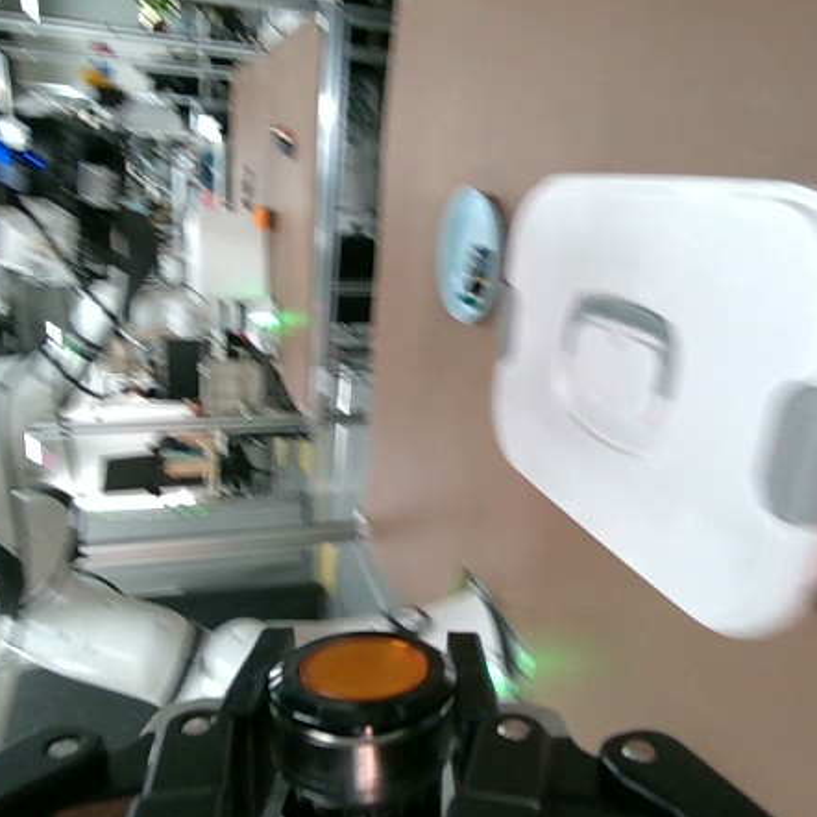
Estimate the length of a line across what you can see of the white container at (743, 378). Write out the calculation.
Real size ≈ 23.1 cm
Edges: (662, 589), (793, 185)
Size in the image = √((793 − 662)² + (589 − 185)²) = 425 px
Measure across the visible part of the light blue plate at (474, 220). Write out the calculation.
Real size ≈ 17.9 cm
Edges: (464, 322), (477, 191)
Size in the image = √((477 − 464)² + (322 − 191)²) = 132 px
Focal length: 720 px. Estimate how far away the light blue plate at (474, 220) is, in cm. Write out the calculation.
Distance = focal length × real size / size in the image = 720 × 17.9 / 132 = 97.6 cm
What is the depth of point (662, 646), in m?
0.651
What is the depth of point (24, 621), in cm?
75.3
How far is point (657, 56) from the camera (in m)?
0.636
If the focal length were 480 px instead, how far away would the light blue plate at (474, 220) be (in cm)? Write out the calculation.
Distance = focal length × real size / size in the image = 480 × 17.9 / 132 = 65.1 cm
